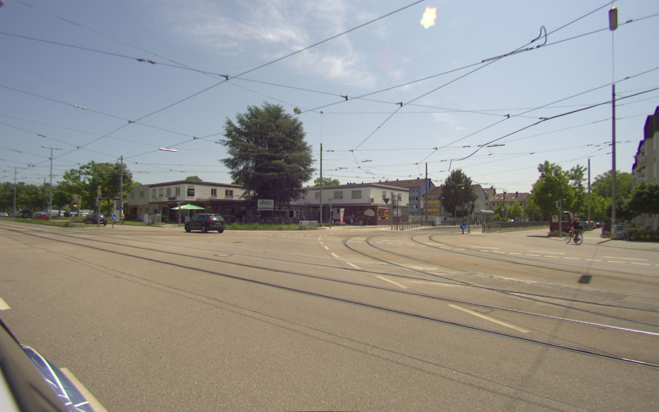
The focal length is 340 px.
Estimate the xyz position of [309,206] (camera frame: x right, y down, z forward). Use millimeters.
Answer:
(-2887, 240, 67172)

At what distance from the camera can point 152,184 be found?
63977 millimetres

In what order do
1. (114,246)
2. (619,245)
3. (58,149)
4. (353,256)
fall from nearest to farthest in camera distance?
(353,256) → (114,246) → (619,245) → (58,149)

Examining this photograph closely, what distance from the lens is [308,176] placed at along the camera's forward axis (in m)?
55.9

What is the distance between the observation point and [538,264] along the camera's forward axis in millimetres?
11672

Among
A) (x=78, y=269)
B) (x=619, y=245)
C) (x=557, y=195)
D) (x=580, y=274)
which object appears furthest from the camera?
(x=557, y=195)

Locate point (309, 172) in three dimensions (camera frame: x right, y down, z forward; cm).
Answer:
(-233, -493, 5451)

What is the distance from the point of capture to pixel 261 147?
52.4 m

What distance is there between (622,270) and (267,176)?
41.8 metres

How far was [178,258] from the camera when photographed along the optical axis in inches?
455

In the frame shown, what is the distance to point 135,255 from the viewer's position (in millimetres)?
12121

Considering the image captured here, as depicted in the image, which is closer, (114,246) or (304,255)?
(304,255)

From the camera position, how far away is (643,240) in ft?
80.2

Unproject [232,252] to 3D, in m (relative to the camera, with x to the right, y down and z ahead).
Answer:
(-3.68, 1.87, 13.73)

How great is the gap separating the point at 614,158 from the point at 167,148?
127ft

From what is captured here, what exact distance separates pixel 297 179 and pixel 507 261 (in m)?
40.0

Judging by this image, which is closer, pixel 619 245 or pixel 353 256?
pixel 353 256

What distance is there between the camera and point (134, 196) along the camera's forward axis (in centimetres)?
6934

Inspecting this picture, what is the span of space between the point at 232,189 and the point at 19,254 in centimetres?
5206

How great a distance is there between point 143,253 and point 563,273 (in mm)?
14102

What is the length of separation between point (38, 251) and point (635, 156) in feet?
212

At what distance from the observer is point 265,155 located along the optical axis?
50.0 m

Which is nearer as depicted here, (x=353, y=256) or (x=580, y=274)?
(x=580, y=274)
